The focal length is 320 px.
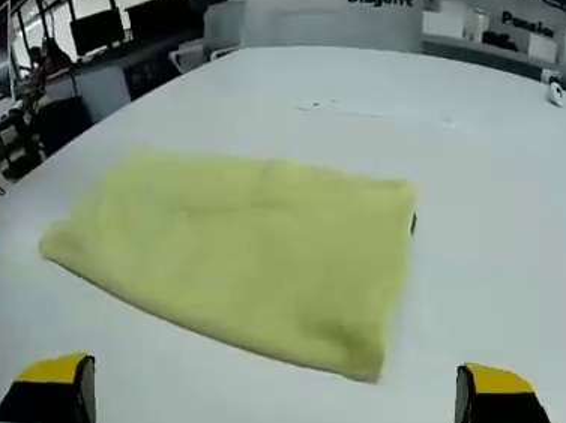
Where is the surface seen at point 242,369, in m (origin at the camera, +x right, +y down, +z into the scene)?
(-0.025, 0.102, 0.185)

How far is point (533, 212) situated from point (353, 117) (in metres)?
0.301

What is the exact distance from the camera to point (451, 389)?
0.156 metres

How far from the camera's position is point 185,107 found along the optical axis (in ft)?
1.954

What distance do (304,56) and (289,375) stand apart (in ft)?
2.972

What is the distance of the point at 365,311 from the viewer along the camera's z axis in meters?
0.211

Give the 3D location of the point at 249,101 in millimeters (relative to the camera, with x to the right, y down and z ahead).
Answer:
(-61, -210, 574)

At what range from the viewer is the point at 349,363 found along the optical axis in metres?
0.181

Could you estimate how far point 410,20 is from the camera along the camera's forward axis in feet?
6.818

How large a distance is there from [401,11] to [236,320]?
106.59 inches

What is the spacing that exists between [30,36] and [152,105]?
20.131 feet

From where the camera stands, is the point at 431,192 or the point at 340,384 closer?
the point at 340,384

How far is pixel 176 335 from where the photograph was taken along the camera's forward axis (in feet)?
0.680

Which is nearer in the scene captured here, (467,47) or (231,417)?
(231,417)

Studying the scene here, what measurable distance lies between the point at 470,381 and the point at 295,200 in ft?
0.814

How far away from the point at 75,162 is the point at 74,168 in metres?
0.025

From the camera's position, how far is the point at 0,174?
246.5 cm

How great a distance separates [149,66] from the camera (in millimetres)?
2010

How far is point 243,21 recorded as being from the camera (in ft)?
6.280

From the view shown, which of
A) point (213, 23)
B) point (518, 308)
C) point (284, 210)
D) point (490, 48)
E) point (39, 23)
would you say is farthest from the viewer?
point (39, 23)

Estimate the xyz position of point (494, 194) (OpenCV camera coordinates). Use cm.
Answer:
(24.0, -2.1, 30.0)

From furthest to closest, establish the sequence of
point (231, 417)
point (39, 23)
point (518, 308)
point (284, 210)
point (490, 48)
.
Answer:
point (39, 23)
point (490, 48)
point (284, 210)
point (518, 308)
point (231, 417)

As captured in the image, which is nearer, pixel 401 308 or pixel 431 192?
pixel 401 308
